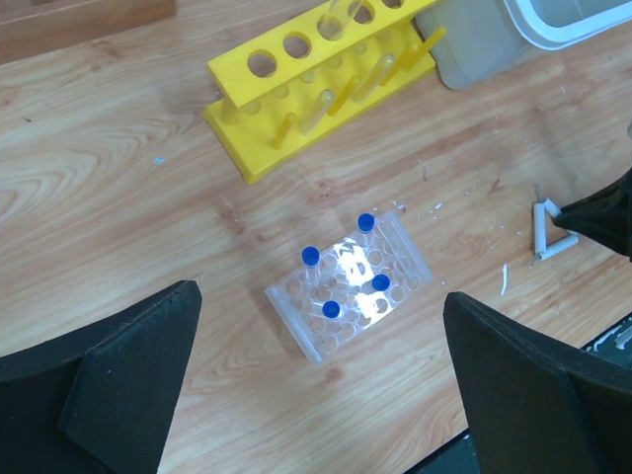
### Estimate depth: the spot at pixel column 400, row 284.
38.7 centimetres

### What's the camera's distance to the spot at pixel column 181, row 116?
38.2 centimetres

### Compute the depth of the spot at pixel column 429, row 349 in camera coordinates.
41.7 centimetres

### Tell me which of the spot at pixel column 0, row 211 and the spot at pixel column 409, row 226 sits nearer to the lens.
the spot at pixel column 0, row 211

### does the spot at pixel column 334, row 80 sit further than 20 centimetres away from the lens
yes

